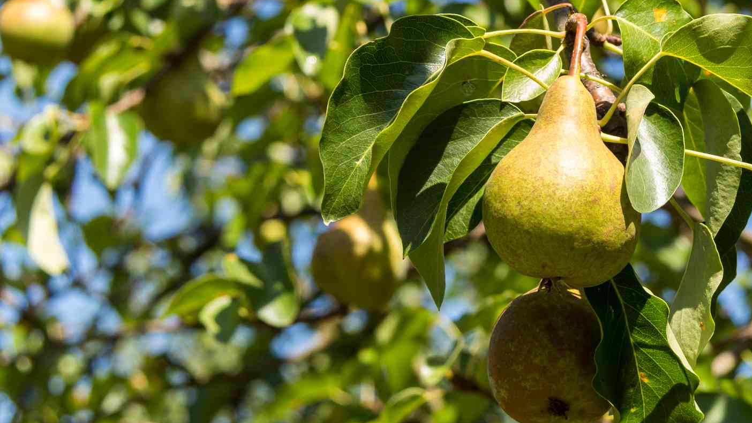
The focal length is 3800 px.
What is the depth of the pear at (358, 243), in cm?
181.2
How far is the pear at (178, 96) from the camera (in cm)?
210.2
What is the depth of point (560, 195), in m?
1.310
